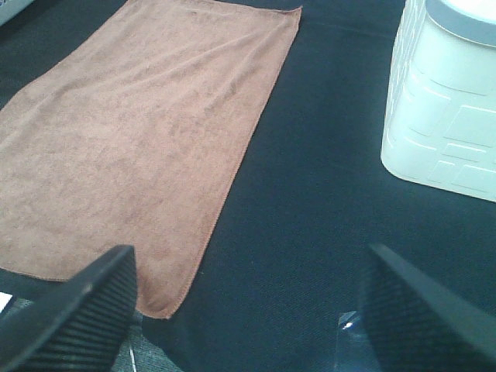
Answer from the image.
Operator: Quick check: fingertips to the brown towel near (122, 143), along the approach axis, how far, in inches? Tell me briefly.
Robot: Close to 14.6 inches.
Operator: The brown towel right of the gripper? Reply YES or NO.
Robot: NO
